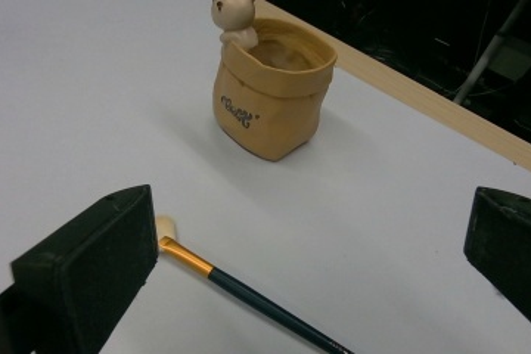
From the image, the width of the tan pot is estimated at 73 mm.
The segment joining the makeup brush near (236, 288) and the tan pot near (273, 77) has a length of 122 mm.
